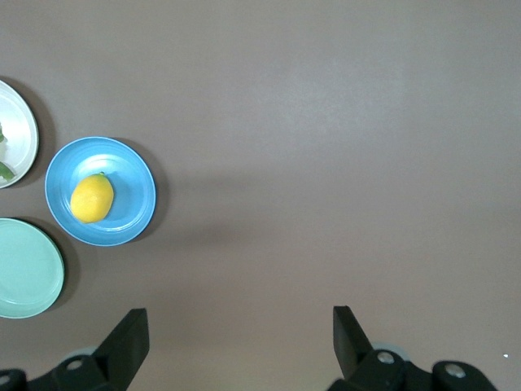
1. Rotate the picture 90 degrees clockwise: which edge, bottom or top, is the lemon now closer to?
top
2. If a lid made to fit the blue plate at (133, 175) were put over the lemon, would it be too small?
no
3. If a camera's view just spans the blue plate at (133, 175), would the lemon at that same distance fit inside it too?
yes
